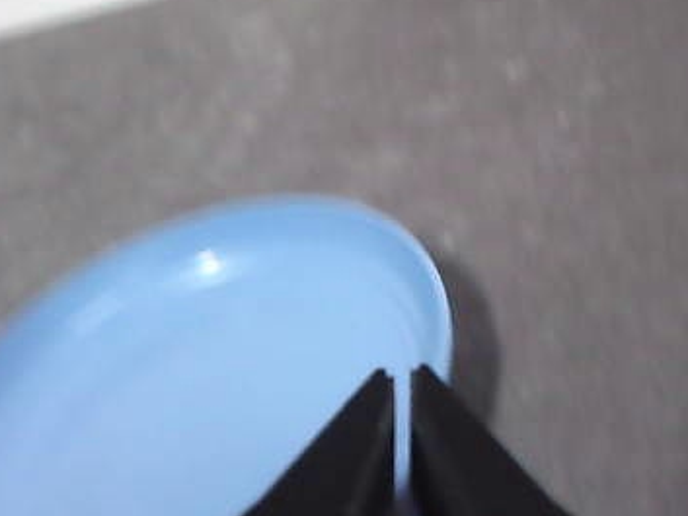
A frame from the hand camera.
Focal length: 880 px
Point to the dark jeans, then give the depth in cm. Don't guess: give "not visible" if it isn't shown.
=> not visible
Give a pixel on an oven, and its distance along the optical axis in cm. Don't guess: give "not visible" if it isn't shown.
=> not visible
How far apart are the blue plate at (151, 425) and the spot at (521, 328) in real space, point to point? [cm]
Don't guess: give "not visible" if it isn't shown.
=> approximately 13.6 centimetres
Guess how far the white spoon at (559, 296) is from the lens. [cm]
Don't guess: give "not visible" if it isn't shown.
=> not visible
